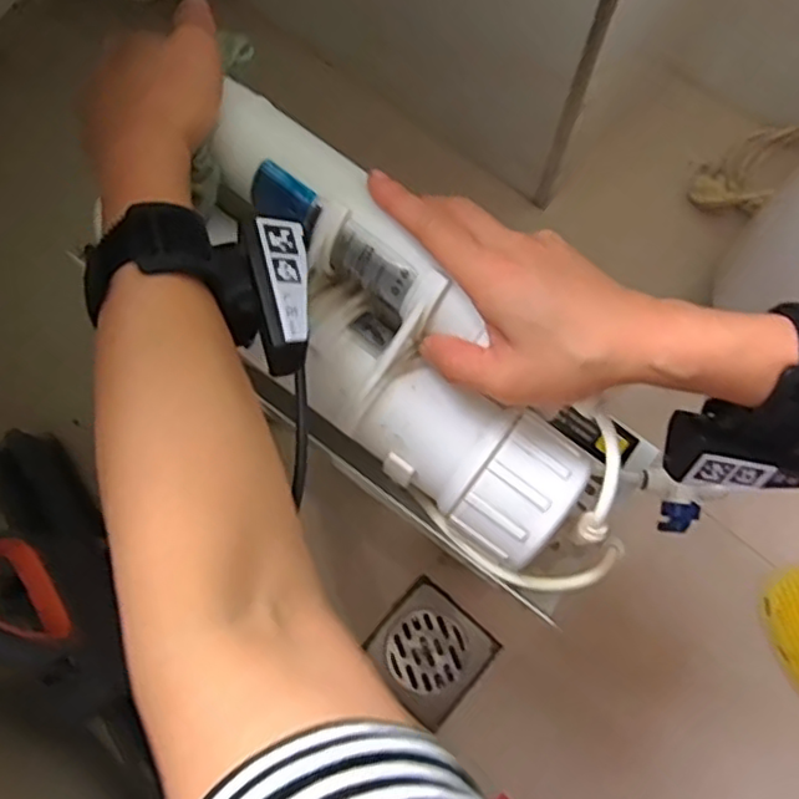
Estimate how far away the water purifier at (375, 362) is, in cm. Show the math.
Edges: (203, 147), (621, 548)
Physical size ≈ 30.3 cm
Size in the image = √((621 − 203)² + (548 − 147)²) = 579 px
Focal length ≈ 720 px
Depth = focal length × physical size ÷ size in the image = 720 × 30.3 ÷ 579 = 37.7 cm
